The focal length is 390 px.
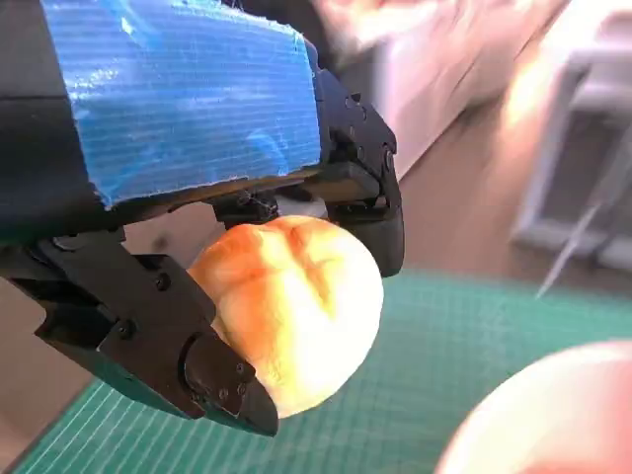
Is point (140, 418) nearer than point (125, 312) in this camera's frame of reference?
No

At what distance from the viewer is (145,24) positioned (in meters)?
0.057

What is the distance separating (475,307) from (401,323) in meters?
0.068

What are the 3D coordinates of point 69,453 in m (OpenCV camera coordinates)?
(-0.147, 0.129, 0.230)

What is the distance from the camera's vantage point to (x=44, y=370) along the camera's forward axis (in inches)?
10.96

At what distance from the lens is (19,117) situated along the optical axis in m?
0.049

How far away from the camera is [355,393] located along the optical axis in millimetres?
261

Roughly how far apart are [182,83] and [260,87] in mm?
16

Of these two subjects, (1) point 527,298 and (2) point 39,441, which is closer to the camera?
(2) point 39,441

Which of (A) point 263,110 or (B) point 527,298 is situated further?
(B) point 527,298

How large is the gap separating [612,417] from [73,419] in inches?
11.91

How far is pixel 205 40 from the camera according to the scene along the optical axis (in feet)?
0.211

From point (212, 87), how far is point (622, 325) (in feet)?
1.208

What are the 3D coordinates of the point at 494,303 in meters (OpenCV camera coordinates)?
(0.154, 0.055, 0.330)

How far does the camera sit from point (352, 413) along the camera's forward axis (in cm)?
24.9

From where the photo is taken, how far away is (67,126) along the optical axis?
0.052 meters

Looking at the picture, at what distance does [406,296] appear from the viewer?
1.114 ft
